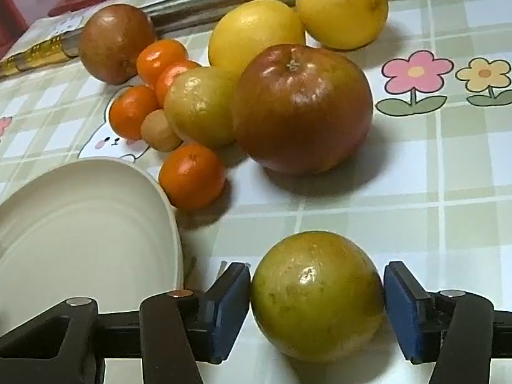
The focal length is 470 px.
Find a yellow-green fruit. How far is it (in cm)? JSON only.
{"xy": [317, 295], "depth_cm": 12.7}
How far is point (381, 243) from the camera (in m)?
0.195
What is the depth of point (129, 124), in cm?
28.4
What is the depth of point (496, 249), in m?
0.175
